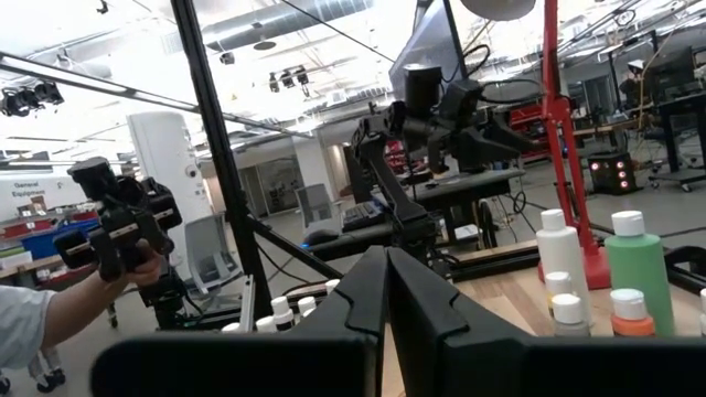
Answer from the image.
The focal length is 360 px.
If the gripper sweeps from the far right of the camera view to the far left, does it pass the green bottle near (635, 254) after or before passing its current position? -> before
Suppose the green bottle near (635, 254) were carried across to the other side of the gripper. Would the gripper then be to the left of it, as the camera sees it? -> no
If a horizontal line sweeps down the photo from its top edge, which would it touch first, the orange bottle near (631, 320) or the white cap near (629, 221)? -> the white cap
